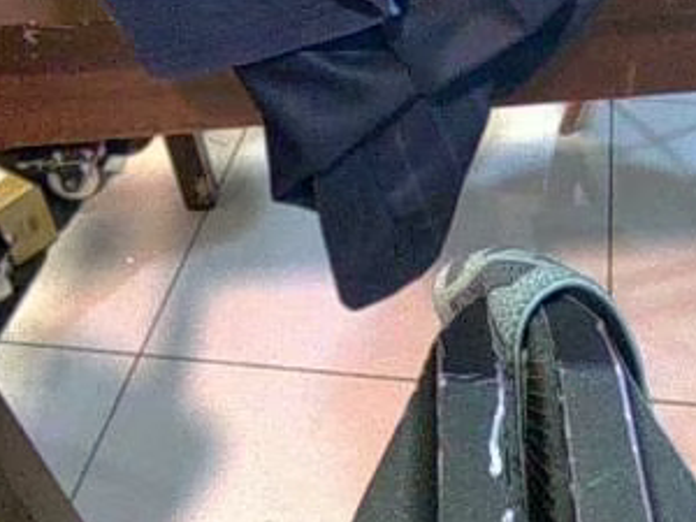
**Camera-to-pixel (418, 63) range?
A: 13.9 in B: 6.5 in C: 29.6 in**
A

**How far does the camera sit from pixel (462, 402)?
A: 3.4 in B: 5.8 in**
A

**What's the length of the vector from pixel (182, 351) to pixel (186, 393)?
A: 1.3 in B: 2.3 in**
B

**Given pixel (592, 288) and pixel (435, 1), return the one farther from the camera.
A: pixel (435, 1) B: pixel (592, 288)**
A

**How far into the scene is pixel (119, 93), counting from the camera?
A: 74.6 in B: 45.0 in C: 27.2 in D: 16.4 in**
D

